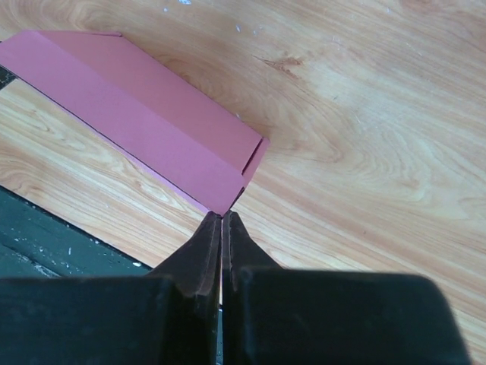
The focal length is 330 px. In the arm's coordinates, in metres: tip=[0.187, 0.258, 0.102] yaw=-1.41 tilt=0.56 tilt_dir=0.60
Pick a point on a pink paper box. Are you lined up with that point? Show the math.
Pink paper box: at (173, 131)
Spot straight below the gripper: (247, 160)
Offset right in the picture ~ -0.018 m
Offset up in the picture ~ 0.038 m
Picture right, in the arm's axes = (cos(yaw), sin(yaw)) = (cos(-1.41), sin(-1.41)) = (0.160, -0.987)
Picture up, in the arm's axes = (-sin(yaw), cos(yaw)) = (0.987, 0.160)
Move = offset right * picture right + offset up * picture up = -0.018 * (0.160, -0.987) + 0.038 * (0.987, 0.160) = (0.035, 0.024) m
Target = tip + move = (0.187, 0.258) + (0.035, 0.024) = (0.222, 0.282) m
Distance to move = sqrt(0.035**2 + 0.024**2) = 0.042 m
Lined up (within 0.02 m)? 0.042 >= 0.02, so no
